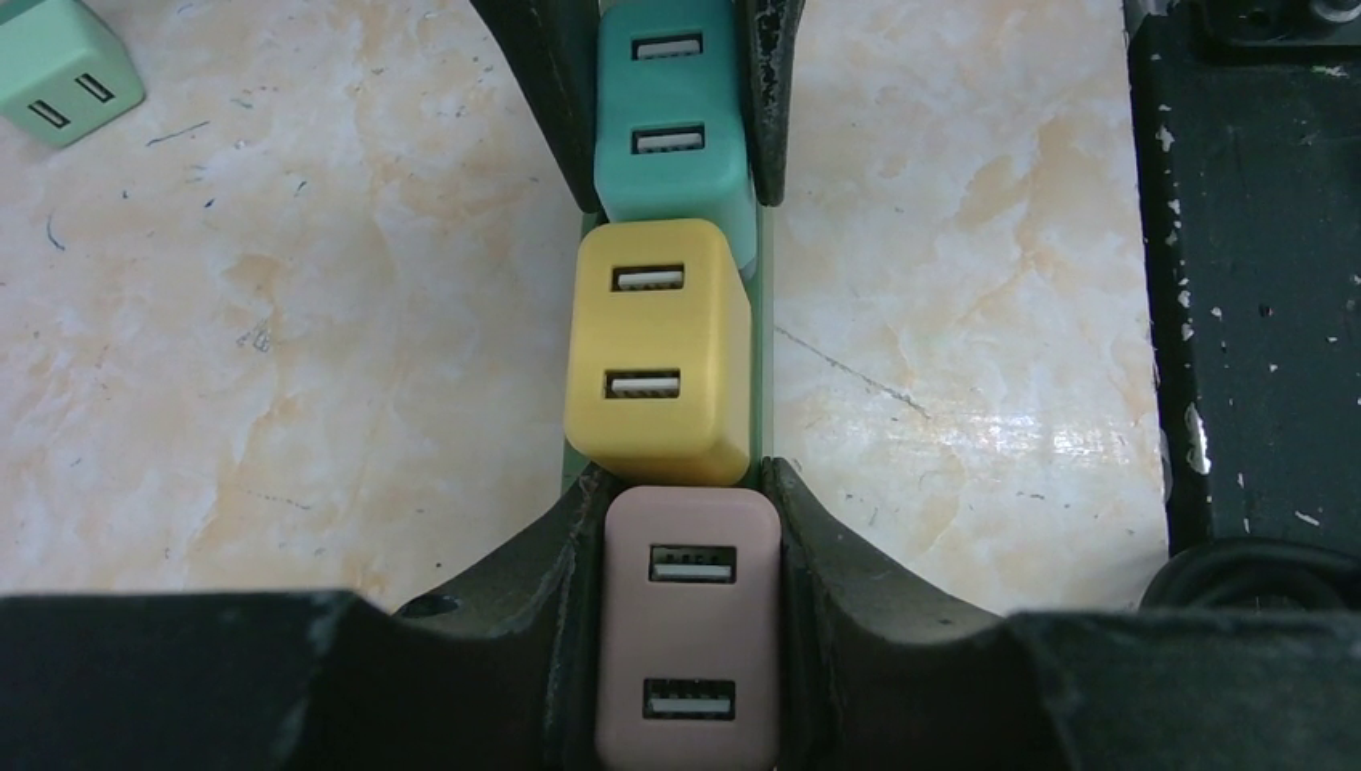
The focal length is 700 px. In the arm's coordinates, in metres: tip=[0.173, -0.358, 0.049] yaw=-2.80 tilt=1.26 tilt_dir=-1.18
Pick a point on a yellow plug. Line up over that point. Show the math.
Yellow plug: at (658, 357)
Going straight down, the gripper lands at: (691, 475)
Error right in the image ≈ 0.003 m
Error up in the image ≈ 0.005 m
Image right, in the arm's axes = (cos(yaw), sin(yaw)) = (cos(-2.80), sin(-2.80)) = (-0.942, -0.335)
Image up, in the arm's axes = (-sin(yaw), cos(yaw)) = (0.335, -0.942)
Move = error right * image right + error up * image up = 0.003 * (-0.942, -0.335) + 0.005 * (0.335, -0.942) = (-0.001, -0.006) m
Target = tip + move = (0.173, -0.358) + (-0.001, -0.006) = (0.172, -0.364) m
Length of the move = sqrt((-0.001)^2 + (-0.006)^2) = 0.006 m
Lined up already (within 0.02 m)? 0.006 < 0.02, so yes
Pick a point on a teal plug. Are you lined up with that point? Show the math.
Teal plug: at (673, 175)
Going straight down, the gripper lands at: (691, 475)
Error right in the image ≈ 0.005 m, after correcting for the viewing angle (in raw pixels, the point is left of the landing spot)
Error up in the image ≈ 0.036 m
Image right, in the arm's axes = (cos(yaw), sin(yaw)) = (cos(-2.80), sin(-2.80)) = (-0.942, -0.335)
Image up, in the arm's axes = (-sin(yaw), cos(yaw)) = (0.335, -0.942)
Move = error right * image right + error up * image up = 0.005 * (-0.942, -0.335) + 0.036 * (0.335, -0.942) = (0.007, -0.036) m
Target = tip + move = (0.173, -0.358) + (0.007, -0.036) = (0.180, -0.394) m
Length of the move = sqrt(0.007^2 + (-0.036)^2) = 0.037 m
Lined up (within 0.02 m)? 0.037 >= 0.02, so no
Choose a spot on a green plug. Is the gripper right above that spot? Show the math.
Green plug: at (68, 76)
Going straight down, the gripper lands at: (691, 475)
Error right in the image ≈ -0.223 m
Error up in the image ≈ 0.154 m
Image right, in the arm's axes = (cos(yaw), sin(yaw)) = (cos(-2.80), sin(-2.80)) = (-0.942, -0.335)
Image up, in the arm's axes = (-sin(yaw), cos(yaw)) = (0.335, -0.942)
Move = error right * image right + error up * image up = -0.223 * (-0.942, -0.335) + 0.154 * (0.335, -0.942) = (0.262, -0.070) m
Target = tip + move = (0.173, -0.358) + (0.262, -0.070) = (0.435, -0.428) m
Length of the move = sqrt(0.262^2 + (-0.070)^2) = 0.271 m
Lined up (within 0.02 m)? 0.271 >= 0.02, so no
